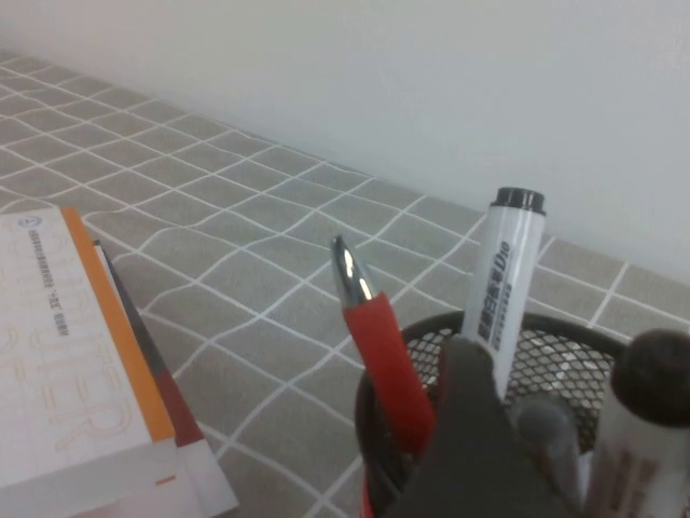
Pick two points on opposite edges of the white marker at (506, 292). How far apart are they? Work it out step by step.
Actual size ≈ 1.5 cm
Edges: (471, 284), (526, 297)
Apparent size = sqrt((526 - 471)^2 + (297 - 284)^2) = 57 px
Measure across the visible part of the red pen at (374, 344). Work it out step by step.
Actual size ≈ 1.1 cm
Edges: (359, 351), (400, 334)
Apparent size = sqrt((400 - 359)^2 + (351 - 334)^2) = 44 px
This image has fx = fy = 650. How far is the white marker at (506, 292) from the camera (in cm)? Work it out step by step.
Depth = focal length * actual size / apparent size = 650 * 1.5 / 57 = 17.1 cm
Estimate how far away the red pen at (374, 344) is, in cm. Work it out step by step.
Depth = focal length * actual size / apparent size = 650 * 1.1 / 44 = 16.3 cm
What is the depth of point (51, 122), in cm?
55.1
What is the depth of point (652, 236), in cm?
43.2
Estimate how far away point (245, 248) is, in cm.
40.6
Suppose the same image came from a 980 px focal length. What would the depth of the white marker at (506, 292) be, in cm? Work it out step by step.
Depth = focal length * actual size / apparent size = 980 * 1.5 / 57 = 25.8 cm
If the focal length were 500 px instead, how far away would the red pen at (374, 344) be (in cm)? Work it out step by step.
Depth = focal length * actual size / apparent size = 500 * 1.1 / 44 = 12.5 cm
